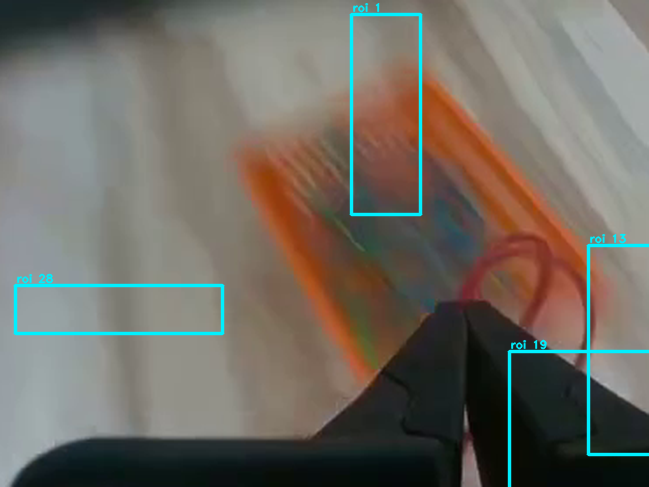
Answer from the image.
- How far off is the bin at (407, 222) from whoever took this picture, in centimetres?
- approximately 31 cm
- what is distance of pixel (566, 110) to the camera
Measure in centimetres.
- approximately 34 cm
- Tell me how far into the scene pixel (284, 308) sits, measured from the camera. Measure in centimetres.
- approximately 31 cm
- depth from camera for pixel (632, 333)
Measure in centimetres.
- approximately 27 cm
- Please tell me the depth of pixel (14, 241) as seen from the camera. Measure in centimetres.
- approximately 36 cm
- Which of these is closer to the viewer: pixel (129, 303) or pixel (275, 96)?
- pixel (129, 303)
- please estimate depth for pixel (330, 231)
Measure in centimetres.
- approximately 32 cm
